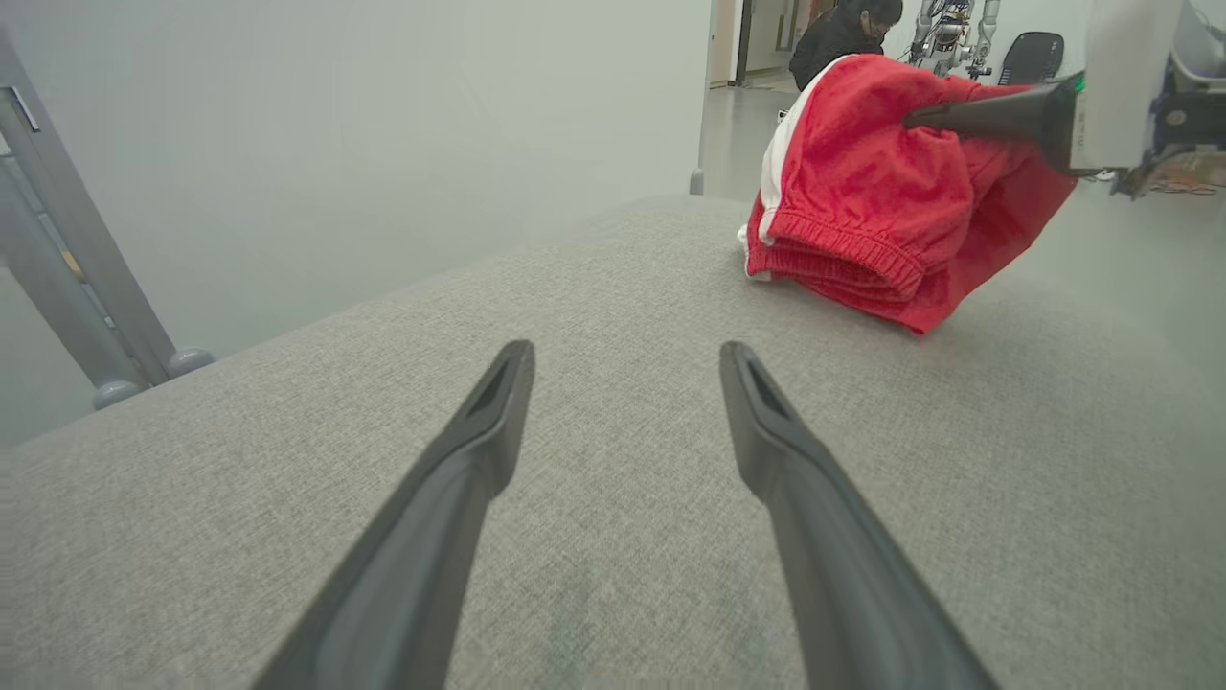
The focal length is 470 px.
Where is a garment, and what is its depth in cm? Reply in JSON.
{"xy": [881, 202], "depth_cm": 26.5}
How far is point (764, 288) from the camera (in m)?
0.32
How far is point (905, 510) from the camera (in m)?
0.17
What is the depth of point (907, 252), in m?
0.25
